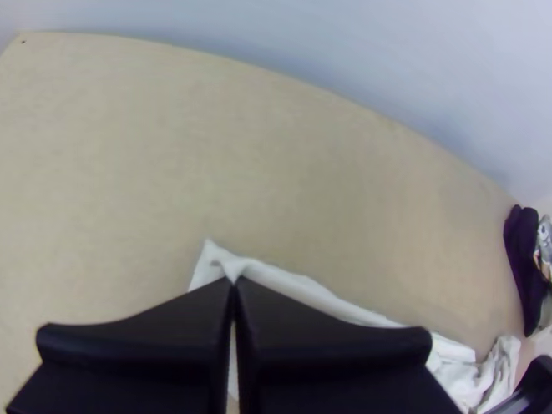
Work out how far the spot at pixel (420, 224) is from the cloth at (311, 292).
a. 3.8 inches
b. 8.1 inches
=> b
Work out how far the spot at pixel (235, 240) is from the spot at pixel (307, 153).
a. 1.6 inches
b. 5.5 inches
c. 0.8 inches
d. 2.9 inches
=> b
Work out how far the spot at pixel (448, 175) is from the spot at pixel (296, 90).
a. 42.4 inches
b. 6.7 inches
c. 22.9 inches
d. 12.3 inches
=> d
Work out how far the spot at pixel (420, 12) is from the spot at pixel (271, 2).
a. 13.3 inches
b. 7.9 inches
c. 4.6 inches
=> b
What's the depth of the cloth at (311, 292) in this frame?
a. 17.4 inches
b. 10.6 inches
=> b
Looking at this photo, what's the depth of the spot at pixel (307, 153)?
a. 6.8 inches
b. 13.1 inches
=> b
